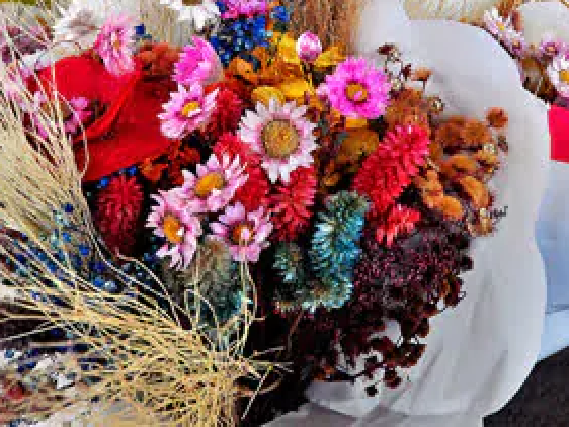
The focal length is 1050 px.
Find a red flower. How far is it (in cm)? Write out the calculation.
Position in the image: (116, 116)
Edge pixels: (63, 59), (148, 156)
Size in the image = sqrt((148 - 63)^2 + (156 - 59)^2) = 129 px
True size: about 10.1 cm
Distance from the camera = focal length * true size / size in the image = 1050 * 10.1 / 129 = 82.2 cm
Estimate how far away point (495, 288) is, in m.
0.84
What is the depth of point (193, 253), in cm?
75.6
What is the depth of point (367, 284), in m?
0.79
